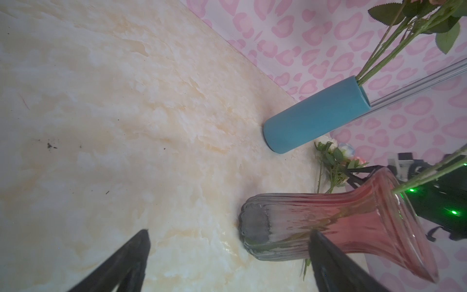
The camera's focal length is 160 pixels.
how far r the fingers from the smooth blue vase near x=339, y=104
Reply in plain English. 33.4 centimeters from the fingertips.
